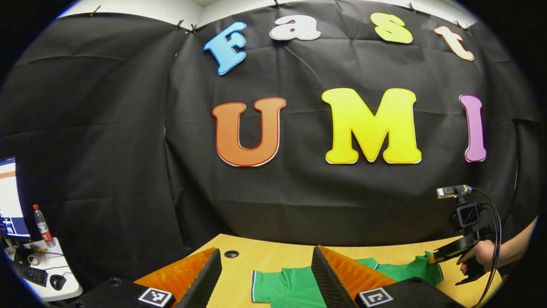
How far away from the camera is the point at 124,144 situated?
1.989 ft

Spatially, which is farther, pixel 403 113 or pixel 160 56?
pixel 160 56

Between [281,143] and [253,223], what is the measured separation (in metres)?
0.376

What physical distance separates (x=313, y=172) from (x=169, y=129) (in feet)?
2.151

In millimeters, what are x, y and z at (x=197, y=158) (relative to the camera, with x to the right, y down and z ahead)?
(-321, 14, 758)

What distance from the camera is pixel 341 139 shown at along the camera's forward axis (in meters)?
0.608

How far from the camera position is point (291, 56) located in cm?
69.4

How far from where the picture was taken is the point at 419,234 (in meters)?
0.498

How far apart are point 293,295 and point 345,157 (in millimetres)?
497

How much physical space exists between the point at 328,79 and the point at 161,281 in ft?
2.440

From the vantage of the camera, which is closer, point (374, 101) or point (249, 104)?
point (374, 101)

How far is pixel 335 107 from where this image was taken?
617 millimetres

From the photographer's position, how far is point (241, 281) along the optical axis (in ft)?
1.303

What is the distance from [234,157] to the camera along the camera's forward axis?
0.746 m

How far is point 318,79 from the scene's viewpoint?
2.129 ft

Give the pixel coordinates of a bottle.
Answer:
(41, 225)

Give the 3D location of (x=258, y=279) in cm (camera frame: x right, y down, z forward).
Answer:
(-4.2, 38.4, 41.0)

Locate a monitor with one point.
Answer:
(6, 197)

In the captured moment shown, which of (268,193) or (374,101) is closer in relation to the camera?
(374,101)
